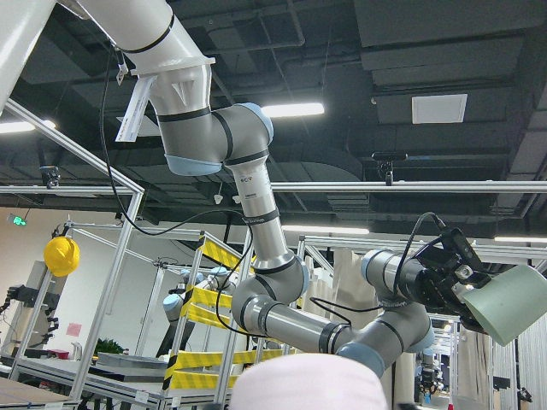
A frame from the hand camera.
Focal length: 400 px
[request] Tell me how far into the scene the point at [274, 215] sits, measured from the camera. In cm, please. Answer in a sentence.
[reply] The estimated depth of the point at [274, 215] from the camera is 100.3 centimetres.
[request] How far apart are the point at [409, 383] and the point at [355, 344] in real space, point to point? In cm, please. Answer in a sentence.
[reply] From the point at [409, 383] to the point at [355, 344] it is 116.2 centimetres.
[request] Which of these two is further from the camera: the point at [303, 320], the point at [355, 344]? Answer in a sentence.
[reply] In this photo, of the point at [303, 320] and the point at [355, 344], the more distant one is the point at [303, 320].
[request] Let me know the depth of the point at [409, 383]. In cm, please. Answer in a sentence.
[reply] The distance from the camera to the point at [409, 383] is 166.7 centimetres.
